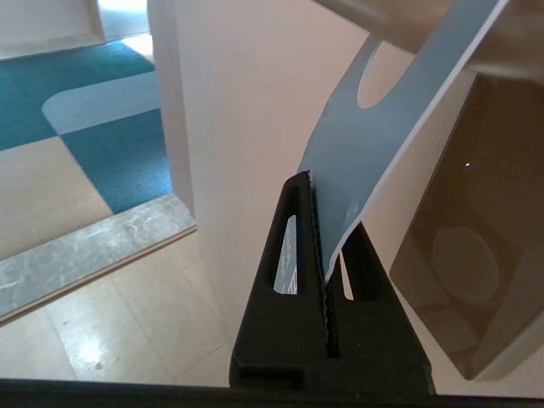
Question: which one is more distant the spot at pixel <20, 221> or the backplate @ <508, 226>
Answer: The spot at pixel <20, 221>

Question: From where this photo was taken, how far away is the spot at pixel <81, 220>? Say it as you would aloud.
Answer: One hundred thirty-nine centimetres

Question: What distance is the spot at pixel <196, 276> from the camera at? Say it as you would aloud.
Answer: One hundred twenty-four centimetres

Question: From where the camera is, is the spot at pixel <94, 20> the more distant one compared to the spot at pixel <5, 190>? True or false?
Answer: True

